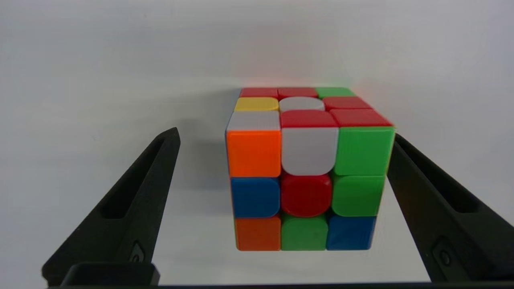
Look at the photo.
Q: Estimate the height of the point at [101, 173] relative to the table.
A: ~0.00 m
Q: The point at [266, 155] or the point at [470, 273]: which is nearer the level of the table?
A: the point at [266, 155]
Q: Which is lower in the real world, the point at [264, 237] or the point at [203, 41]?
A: the point at [203, 41]
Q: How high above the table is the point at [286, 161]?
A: ~0.06 m
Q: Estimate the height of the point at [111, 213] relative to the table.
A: ~0.08 m
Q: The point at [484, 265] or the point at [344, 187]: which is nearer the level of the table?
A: the point at [344, 187]
